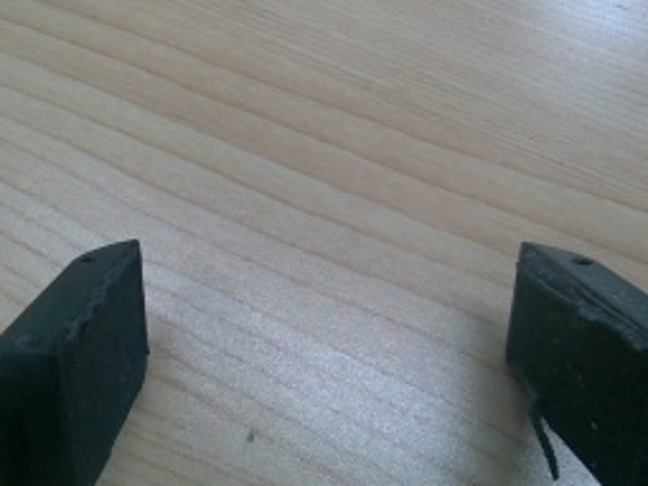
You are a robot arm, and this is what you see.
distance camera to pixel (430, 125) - 139 millimeters
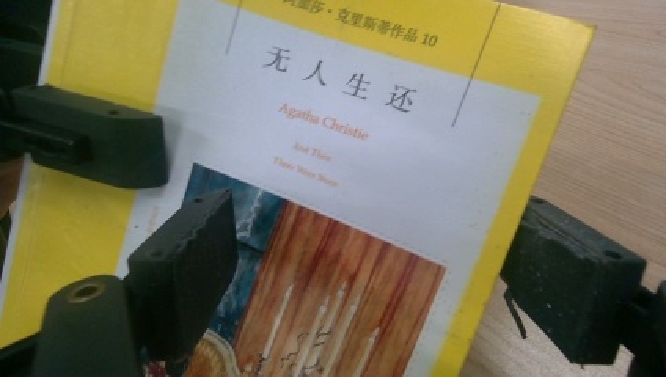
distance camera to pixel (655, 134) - 165 millimeters
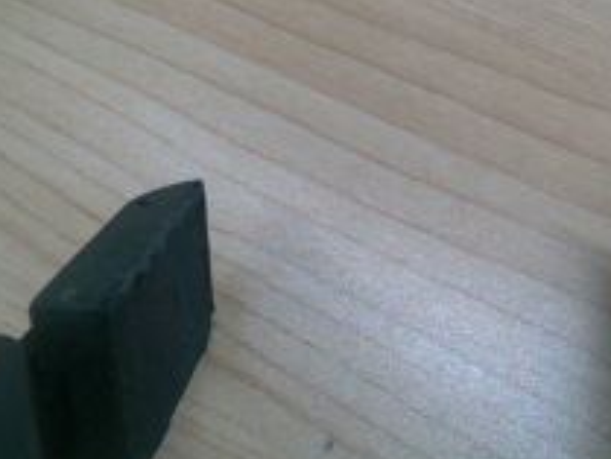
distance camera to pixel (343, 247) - 115 millimeters
